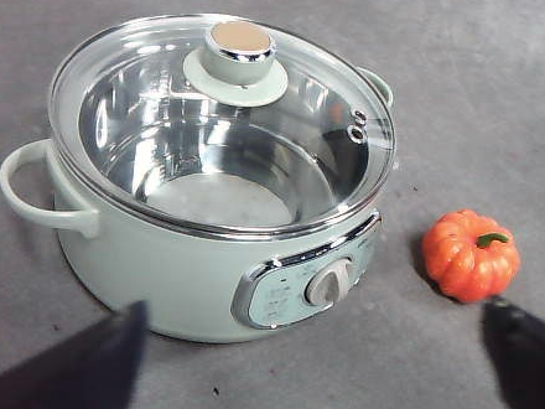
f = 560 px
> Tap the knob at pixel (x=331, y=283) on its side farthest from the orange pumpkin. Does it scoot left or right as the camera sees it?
right
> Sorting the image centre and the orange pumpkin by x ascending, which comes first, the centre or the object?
the centre
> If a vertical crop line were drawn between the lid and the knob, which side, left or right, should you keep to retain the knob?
right
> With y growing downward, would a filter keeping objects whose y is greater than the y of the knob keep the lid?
no
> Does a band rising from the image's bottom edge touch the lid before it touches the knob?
no
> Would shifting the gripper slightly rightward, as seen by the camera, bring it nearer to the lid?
no
